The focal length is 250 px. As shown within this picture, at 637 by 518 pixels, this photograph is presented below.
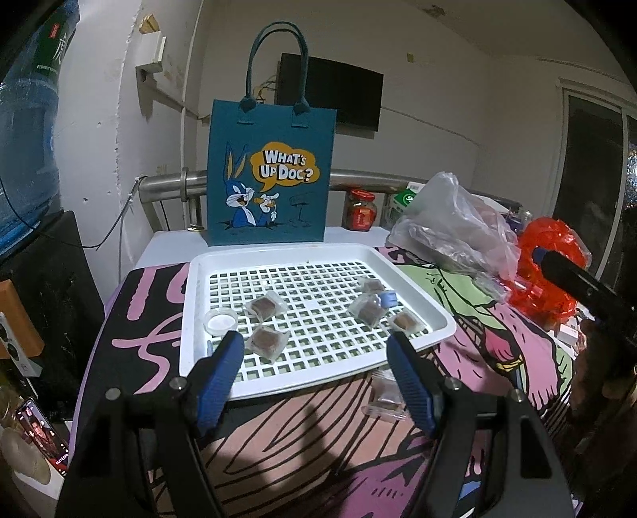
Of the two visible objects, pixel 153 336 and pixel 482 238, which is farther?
pixel 482 238

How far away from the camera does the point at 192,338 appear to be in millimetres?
213

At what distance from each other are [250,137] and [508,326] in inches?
23.54

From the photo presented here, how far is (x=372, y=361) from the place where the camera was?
0.215m

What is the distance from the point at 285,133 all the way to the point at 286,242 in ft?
0.773

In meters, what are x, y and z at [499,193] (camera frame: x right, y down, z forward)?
(1.835, -0.751, 1.851)

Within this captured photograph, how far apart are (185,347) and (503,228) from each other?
57.5 cm

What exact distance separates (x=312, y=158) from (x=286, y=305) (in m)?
0.322

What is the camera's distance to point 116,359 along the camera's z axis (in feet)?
0.646

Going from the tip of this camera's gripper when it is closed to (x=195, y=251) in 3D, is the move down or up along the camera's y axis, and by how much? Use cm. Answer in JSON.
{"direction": "up", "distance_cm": 7.1}

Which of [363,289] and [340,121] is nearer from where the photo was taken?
[363,289]

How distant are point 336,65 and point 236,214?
58.57 inches

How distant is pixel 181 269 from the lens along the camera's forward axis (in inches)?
14.50

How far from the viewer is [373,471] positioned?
148 mm

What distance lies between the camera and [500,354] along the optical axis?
0.269m

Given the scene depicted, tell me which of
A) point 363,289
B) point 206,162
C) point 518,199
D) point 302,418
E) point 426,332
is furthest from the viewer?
point 518,199

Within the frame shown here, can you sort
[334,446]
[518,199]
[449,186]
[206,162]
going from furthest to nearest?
[518,199] > [206,162] > [449,186] > [334,446]

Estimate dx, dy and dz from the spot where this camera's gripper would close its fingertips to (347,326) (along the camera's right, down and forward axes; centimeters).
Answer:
(4.0, 3.6, 16.4)

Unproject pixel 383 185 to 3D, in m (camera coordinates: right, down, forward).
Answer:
(0.198, -0.246, 0.673)

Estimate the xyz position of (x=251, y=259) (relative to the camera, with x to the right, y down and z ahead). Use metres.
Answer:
(-0.104, -0.015, 0.390)

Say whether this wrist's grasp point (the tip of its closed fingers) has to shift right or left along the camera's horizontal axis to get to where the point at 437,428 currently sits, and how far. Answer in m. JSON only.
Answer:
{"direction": "right", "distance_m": 0.040}

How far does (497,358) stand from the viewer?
0.262 metres

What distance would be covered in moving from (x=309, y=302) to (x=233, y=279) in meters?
0.121

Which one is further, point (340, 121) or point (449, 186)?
point (340, 121)

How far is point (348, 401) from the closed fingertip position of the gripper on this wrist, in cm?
13.0

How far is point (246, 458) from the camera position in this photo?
15.0 cm

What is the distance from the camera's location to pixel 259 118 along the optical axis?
0.409 metres
